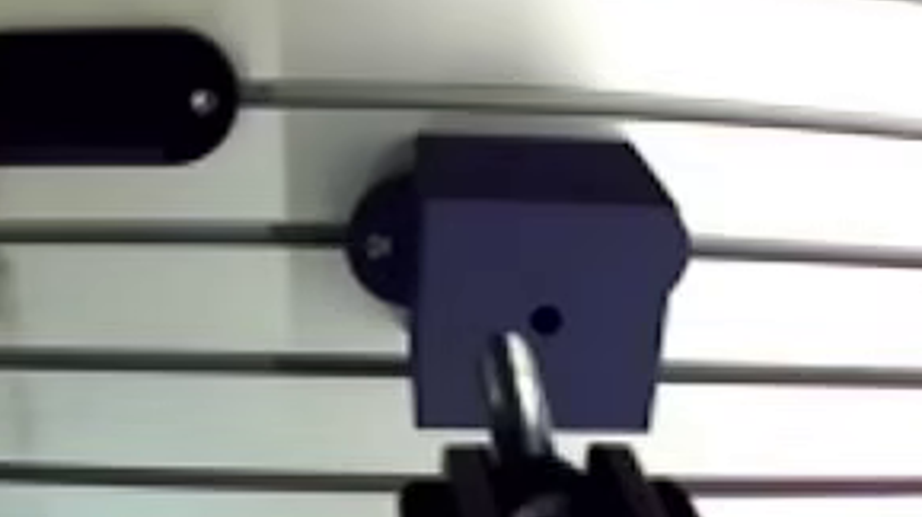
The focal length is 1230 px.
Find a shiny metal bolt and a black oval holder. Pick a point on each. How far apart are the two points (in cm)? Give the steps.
Shiny metal bolt: at (521, 390), depth ≈ 19.4 cm
Black oval holder: at (84, 94), depth ≈ 39.0 cm
Offset across the image ≈ 14.4 cm
Depth offset = 39.0 − 19.4 = 19.6 cm
Straight-line distance = √(offset across the image² + depth offset²) = √(14.4² + 19.6²) = 24.3 cm
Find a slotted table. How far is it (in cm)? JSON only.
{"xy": [30, 416], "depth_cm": 45.8}
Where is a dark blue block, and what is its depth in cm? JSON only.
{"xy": [550, 272], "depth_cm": 35.0}
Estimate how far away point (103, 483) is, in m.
0.472
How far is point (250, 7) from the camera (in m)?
0.387
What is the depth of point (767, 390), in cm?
44.5
